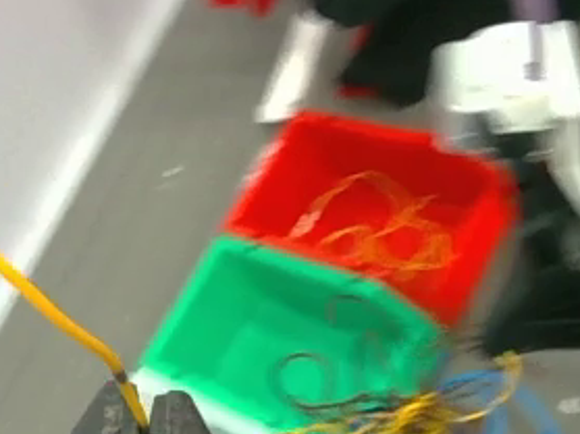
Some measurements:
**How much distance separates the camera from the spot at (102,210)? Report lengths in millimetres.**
869

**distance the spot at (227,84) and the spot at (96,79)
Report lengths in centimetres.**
14.8

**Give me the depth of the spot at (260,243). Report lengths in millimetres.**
678

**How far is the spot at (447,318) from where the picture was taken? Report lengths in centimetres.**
63.4

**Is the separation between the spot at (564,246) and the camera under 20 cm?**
no

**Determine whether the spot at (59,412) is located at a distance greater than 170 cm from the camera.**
no

